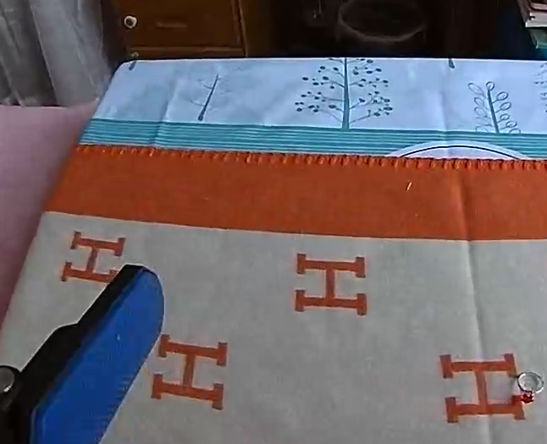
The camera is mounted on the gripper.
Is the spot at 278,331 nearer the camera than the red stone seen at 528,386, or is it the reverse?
Pretty sure it's the red stone seen at 528,386.

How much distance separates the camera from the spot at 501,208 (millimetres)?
352 mm or so.

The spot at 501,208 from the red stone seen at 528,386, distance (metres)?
Roughly 0.137 m.

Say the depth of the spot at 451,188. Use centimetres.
Somewhere near 36.9 cm.

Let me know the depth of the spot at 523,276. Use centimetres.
I'd estimate 31.6 cm.

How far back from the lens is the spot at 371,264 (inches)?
13.5 in or so.

